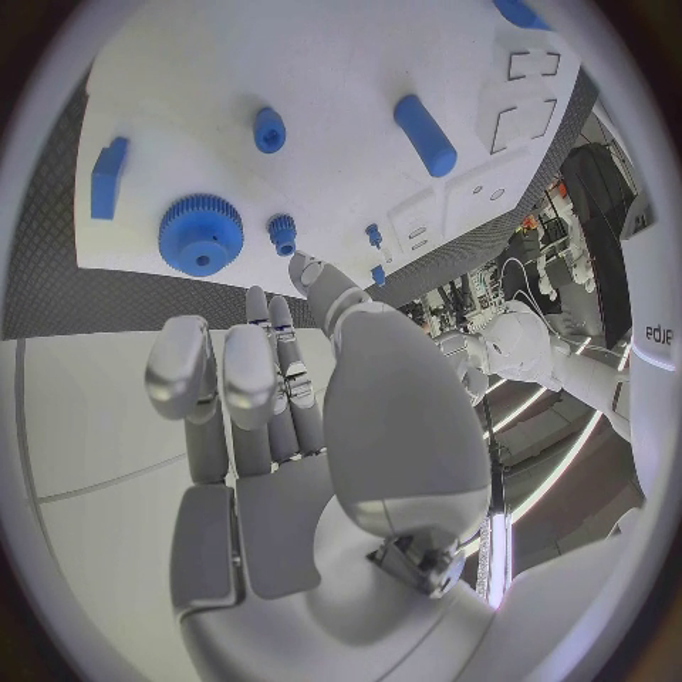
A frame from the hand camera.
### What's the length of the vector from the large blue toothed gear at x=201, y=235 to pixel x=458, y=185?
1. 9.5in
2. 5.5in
1.

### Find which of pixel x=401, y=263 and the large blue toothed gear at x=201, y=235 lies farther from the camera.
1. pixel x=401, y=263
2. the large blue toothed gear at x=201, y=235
1.

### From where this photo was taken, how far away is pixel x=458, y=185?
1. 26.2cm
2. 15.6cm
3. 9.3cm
2.

